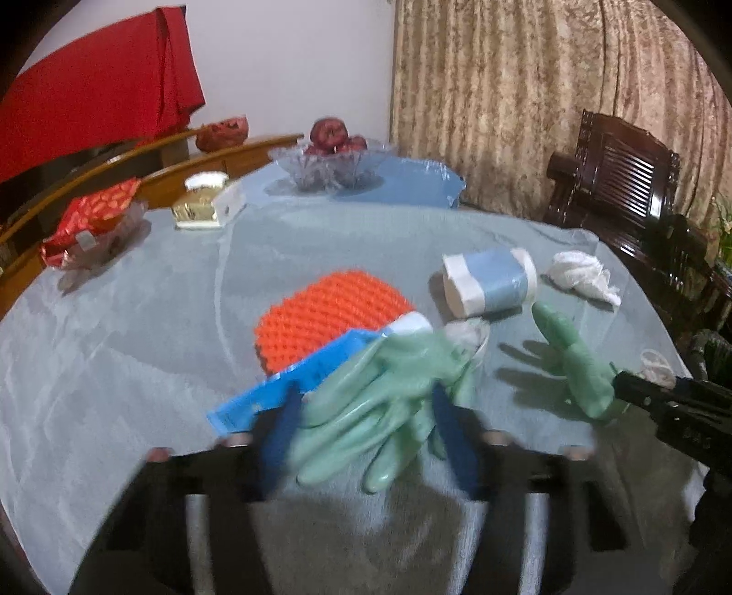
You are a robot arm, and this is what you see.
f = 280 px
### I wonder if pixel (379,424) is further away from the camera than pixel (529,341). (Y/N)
N

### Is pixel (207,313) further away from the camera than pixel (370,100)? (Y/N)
N

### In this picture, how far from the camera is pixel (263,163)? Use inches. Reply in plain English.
42.9 inches or so.

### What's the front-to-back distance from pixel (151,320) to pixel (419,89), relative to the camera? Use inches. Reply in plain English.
Estimated 57.6 inches.

